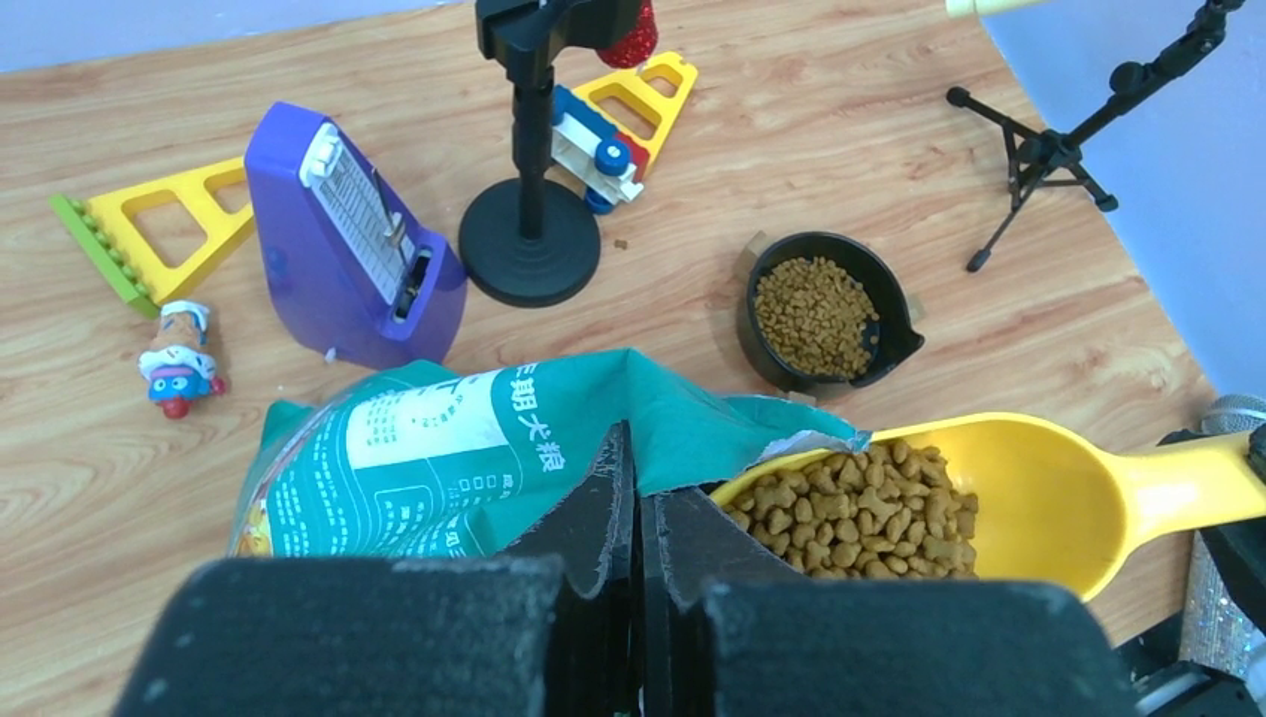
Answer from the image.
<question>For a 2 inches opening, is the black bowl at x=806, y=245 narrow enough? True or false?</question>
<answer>false</answer>
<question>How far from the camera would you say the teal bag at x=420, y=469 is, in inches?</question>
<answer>approximately 7.2 inches</answer>
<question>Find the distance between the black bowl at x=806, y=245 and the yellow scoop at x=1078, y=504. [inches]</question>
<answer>approximately 13.7 inches</answer>
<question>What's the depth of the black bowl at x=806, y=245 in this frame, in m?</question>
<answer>approximately 0.503 meters</answer>
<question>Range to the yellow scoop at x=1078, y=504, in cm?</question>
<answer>approximately 18.0 centimeters</answer>
